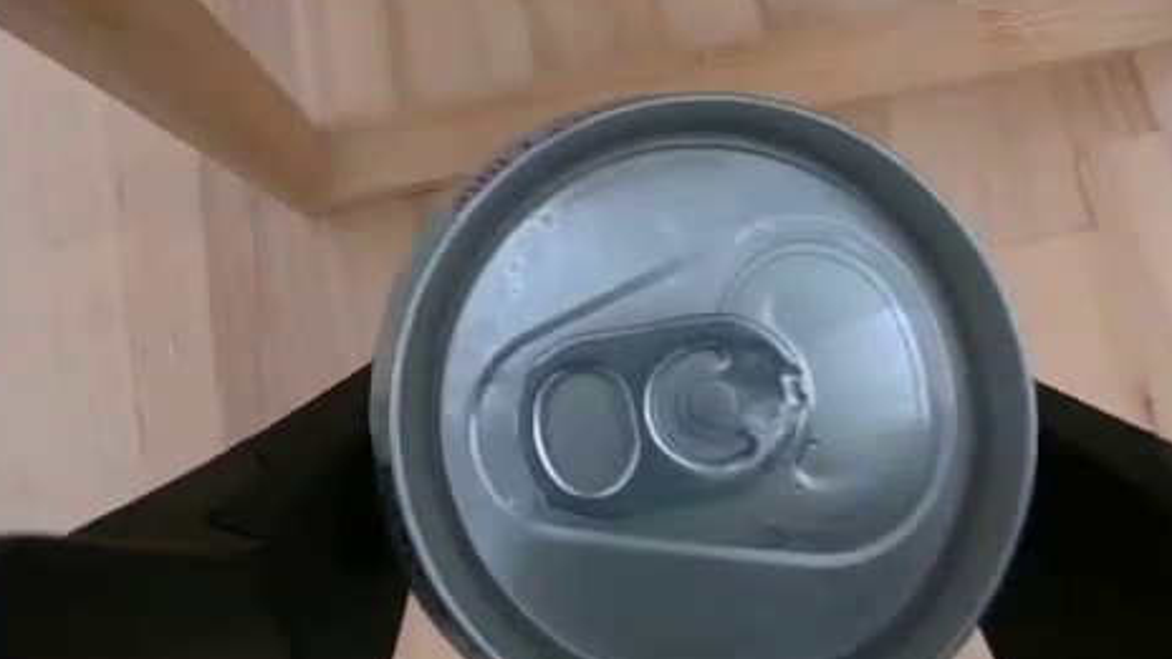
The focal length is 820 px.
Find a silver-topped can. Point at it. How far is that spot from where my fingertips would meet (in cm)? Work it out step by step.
Where the fingertips would meet: at (686, 364), depth ~ 10.9 cm
Silver-topped can: at (705, 390), depth ~ 7.6 cm
Ahead = object depth - fingertip depth = 7.6 - 10.9 = -3.3 cm
Right of the fingertips ~ -0.1 cm
Down from the fingertips ~ -0.3 cm
Straight-line distance = sqrt(ahead**2 + right**2 + down**2) = sqrt((-3.3)**2 + (-0.1)**2 + (-0.3)**2) = 3.3 cm
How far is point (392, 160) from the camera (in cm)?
18.7
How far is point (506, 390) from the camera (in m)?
0.076
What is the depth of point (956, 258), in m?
0.079
